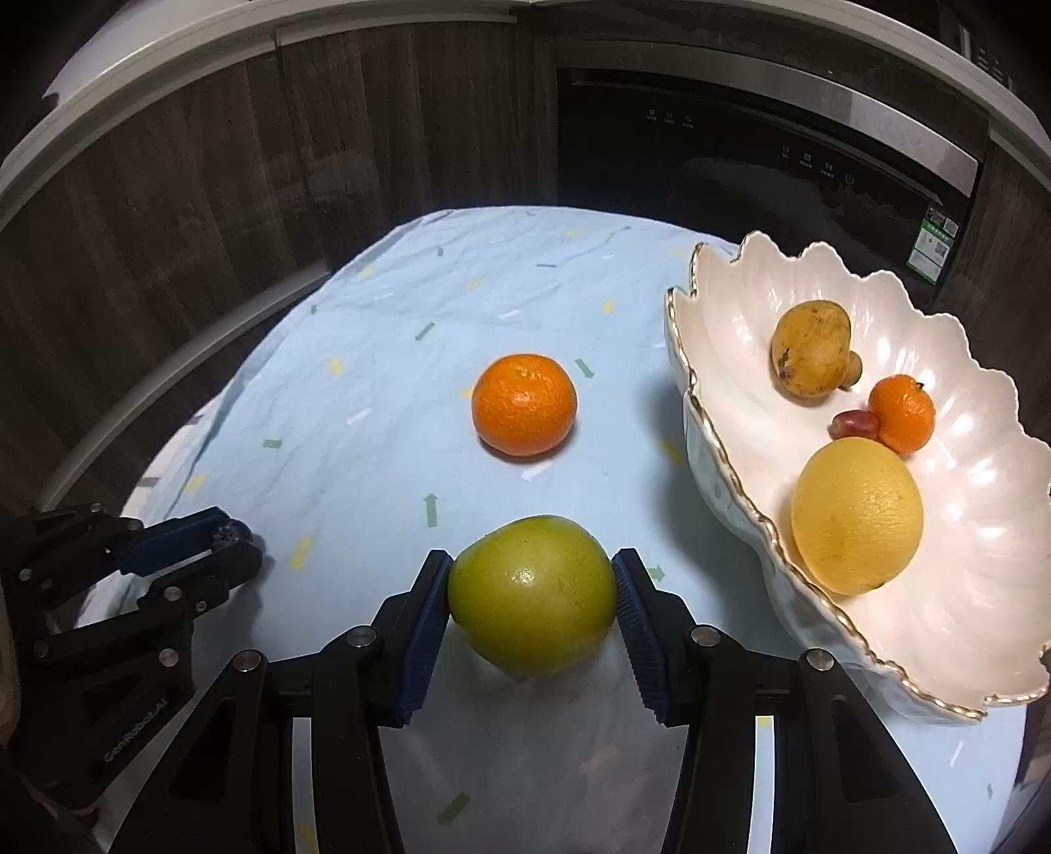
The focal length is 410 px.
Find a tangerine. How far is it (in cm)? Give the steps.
Position in the image: (523, 401)
Edges: (471, 405), (577, 405)
Apparent size = 577 - 471 = 106 px
Actual size ≈ 4.4 cm
Distance = focal length · actual size / apparent size = 410 · 4.4 / 106 = 17.0 cm
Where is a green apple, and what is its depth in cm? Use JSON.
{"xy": [534, 591], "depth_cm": 9.5}
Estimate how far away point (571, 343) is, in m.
0.23
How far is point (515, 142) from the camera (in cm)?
51.2
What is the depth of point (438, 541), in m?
0.15
